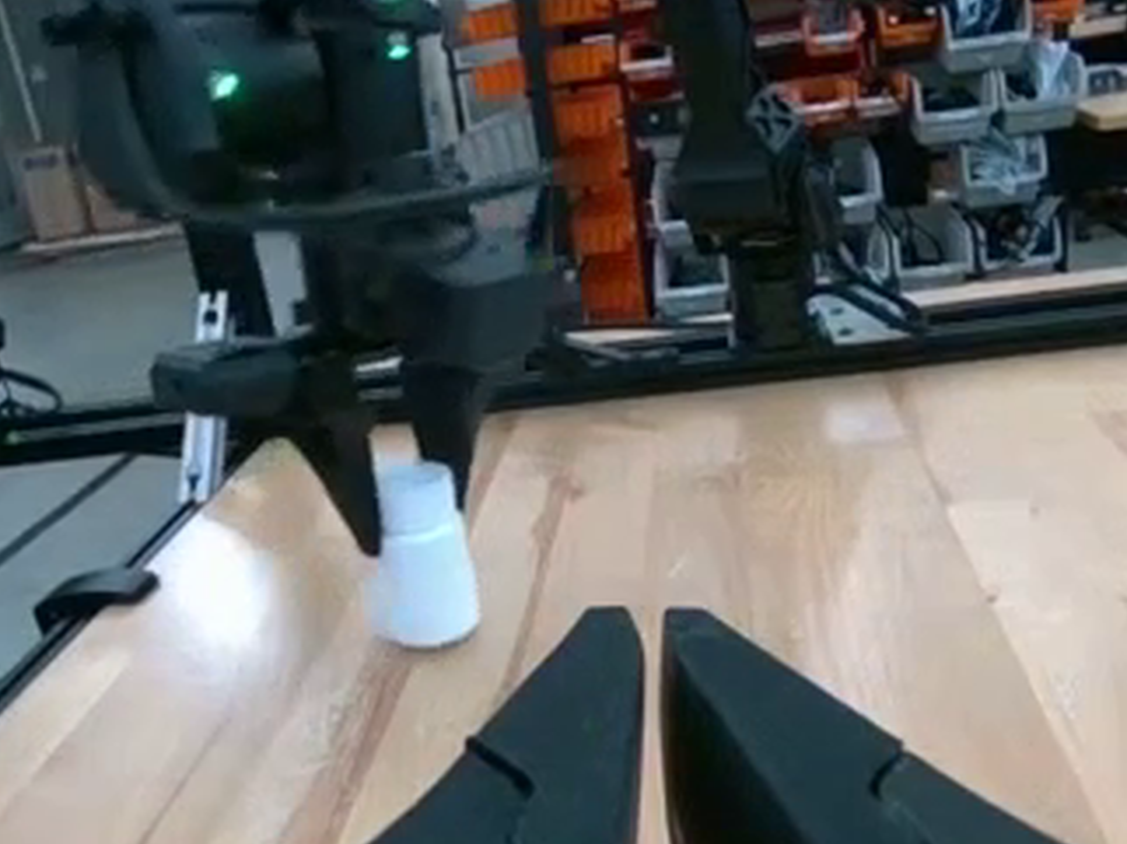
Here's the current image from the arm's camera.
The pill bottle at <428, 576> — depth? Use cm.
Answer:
47.7 centimetres.
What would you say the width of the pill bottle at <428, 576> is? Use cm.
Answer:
3.7 centimetres.
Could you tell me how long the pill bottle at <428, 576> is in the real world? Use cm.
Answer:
8.0 centimetres.
